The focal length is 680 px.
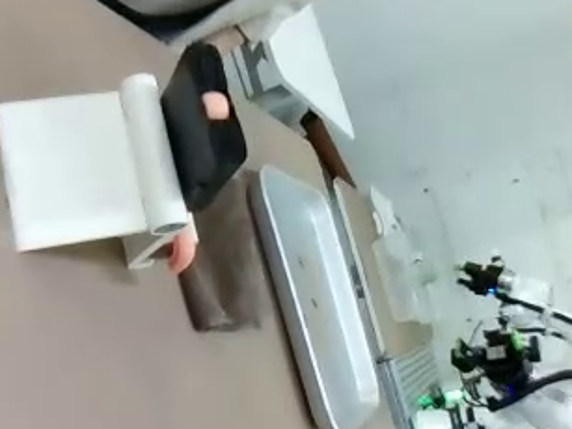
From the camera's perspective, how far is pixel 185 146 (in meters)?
0.42

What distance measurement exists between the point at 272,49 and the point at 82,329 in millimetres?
913

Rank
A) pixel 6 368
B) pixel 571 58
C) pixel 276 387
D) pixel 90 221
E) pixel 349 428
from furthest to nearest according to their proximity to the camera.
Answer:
pixel 571 58, pixel 349 428, pixel 276 387, pixel 90 221, pixel 6 368

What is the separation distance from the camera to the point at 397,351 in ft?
7.21

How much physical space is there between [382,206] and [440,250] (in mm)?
1244

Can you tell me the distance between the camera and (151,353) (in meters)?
0.51

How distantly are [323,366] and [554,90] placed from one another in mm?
3347

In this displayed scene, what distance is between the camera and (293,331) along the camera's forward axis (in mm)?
785

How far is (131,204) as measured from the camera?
1.414 feet

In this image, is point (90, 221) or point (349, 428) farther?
point (349, 428)

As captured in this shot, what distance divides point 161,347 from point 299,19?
1.24 meters

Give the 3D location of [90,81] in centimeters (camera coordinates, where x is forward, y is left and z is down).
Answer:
(55.8, 16.7, -11.6)

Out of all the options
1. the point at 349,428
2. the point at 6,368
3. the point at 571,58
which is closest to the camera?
the point at 6,368

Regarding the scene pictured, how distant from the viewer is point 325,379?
2.865 ft

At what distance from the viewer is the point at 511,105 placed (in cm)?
380.6

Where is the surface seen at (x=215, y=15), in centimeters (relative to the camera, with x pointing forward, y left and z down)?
(83.6, 8.9, -25.4)

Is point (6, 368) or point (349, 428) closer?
point (6, 368)

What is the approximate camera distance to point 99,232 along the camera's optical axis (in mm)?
420

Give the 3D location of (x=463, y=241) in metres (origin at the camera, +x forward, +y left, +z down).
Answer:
(3.836, -1.028, 0.151)

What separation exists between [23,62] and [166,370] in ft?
0.86

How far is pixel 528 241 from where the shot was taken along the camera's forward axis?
12.108 feet

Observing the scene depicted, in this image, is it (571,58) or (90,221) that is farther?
(571,58)

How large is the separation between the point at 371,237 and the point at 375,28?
5.022ft
